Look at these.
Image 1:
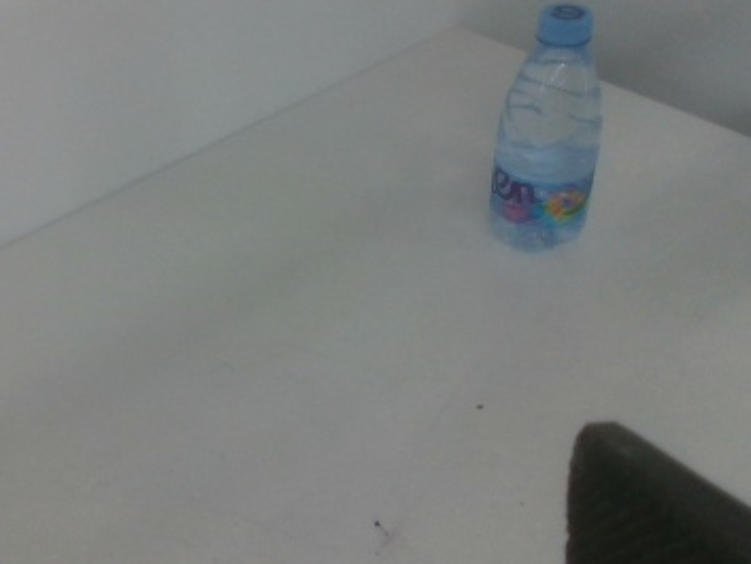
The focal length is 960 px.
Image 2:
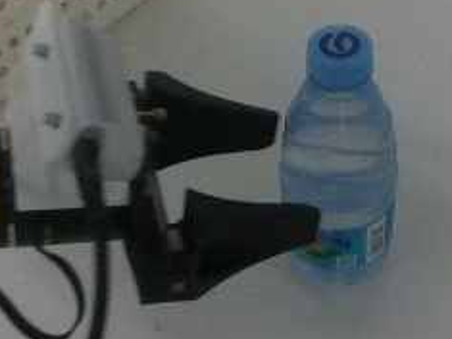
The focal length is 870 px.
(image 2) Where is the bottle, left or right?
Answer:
right
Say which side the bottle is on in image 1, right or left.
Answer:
right
